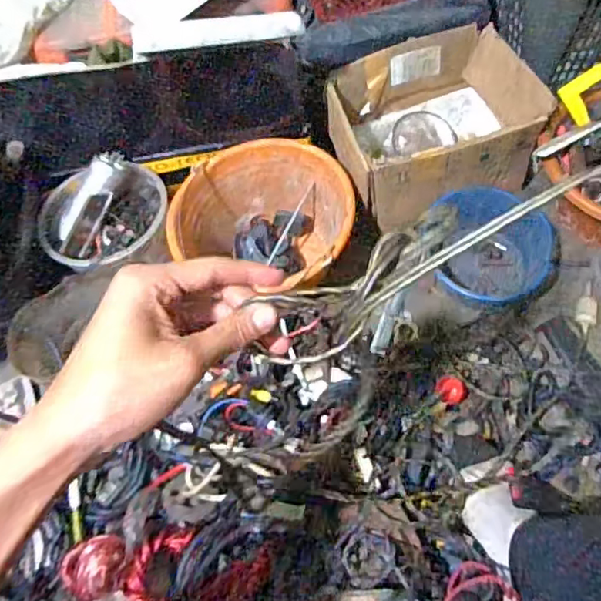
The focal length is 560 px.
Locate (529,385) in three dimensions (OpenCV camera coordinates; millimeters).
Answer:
(317, 112, 777)

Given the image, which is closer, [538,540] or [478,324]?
[538,540]

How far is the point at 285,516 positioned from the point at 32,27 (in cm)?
76.0

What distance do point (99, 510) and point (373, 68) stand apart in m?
0.709

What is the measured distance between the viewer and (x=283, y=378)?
78.2cm

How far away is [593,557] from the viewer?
602 mm

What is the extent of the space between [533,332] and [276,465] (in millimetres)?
403

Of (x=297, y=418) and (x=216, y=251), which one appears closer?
(x=297, y=418)

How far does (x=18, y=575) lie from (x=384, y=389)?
1.534 ft

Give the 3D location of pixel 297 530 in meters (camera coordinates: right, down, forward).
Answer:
(0.003, 0.250, 0.711)

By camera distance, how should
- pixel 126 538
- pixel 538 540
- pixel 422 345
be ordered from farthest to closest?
1. pixel 422 345
2. pixel 126 538
3. pixel 538 540

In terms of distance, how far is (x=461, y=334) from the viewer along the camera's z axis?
82.7 centimetres

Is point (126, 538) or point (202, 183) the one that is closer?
point (126, 538)

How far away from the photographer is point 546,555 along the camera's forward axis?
64.1 centimetres

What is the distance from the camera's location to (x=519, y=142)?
30.38 inches

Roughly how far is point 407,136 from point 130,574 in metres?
0.705

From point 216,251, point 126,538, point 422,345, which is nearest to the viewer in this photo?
point 126,538

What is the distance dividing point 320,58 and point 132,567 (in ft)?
2.320

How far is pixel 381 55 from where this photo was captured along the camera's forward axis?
0.828 m

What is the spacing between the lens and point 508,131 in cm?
75.0

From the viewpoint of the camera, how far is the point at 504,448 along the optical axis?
2.401ft

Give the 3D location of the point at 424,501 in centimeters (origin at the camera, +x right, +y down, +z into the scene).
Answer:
(15.3, 22.9, 71.4)

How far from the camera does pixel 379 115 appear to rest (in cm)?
91.3
